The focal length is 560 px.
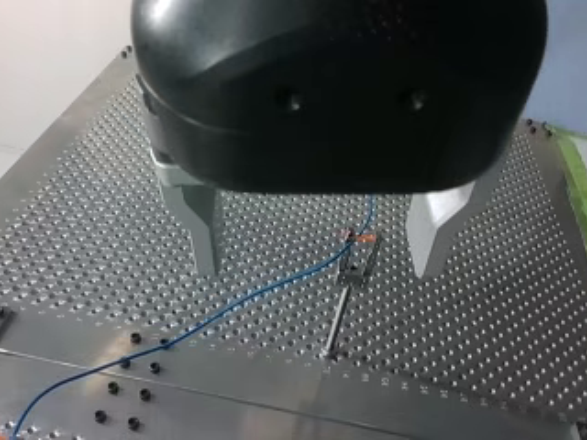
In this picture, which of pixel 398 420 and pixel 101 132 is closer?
pixel 398 420

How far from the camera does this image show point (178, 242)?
0.68 metres

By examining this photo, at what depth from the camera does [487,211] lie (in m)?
0.82

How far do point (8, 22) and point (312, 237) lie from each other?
1319 millimetres

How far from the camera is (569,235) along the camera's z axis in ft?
2.65

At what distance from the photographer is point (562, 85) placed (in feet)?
3.45

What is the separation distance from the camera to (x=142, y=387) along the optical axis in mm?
519

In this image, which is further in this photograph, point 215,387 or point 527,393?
point 527,393

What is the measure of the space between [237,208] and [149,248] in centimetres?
13.8

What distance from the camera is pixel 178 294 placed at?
0.62 m

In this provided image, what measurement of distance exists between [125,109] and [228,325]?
479 millimetres

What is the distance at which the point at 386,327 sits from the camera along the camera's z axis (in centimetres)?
62.3

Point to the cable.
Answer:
(248, 297)

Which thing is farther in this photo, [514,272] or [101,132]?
[101,132]

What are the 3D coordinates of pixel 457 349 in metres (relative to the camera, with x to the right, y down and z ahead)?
(0.179, 0.142, 0.613)

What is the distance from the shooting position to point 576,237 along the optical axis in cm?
80.5

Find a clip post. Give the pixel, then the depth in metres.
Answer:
[356,263], 0.504 metres

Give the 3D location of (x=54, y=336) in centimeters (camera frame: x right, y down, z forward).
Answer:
(-23.9, 11.6, 54.8)

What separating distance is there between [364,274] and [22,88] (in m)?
1.56
